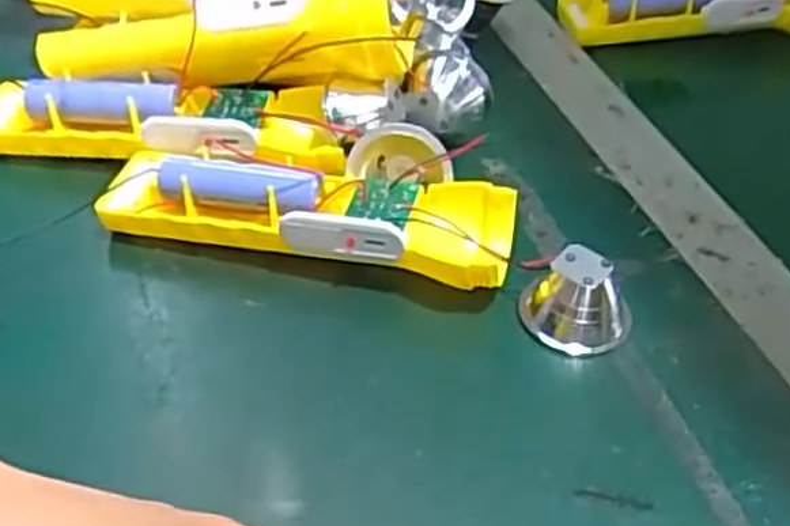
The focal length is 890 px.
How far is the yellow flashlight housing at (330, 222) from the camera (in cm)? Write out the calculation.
Edge pixels: (93, 206), (514, 243)
Real size ≈ 17.3 cm
Size in pixels = √((514 − 93)² + (243 − 206)²) = 423 px
Distance = focal length × real size / size in pixels = 890 × 17.3 / 423 = 36.4 cm
